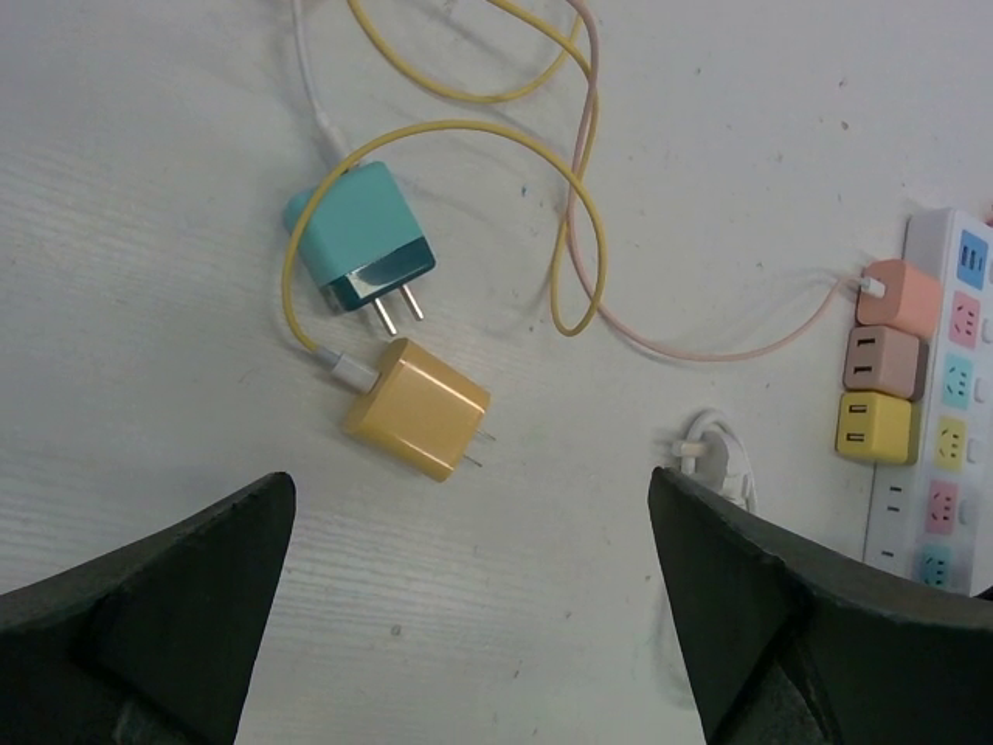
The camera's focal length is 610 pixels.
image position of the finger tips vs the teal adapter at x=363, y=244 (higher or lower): lower
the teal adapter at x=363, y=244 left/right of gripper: left
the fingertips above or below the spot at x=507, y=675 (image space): above
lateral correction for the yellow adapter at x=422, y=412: left
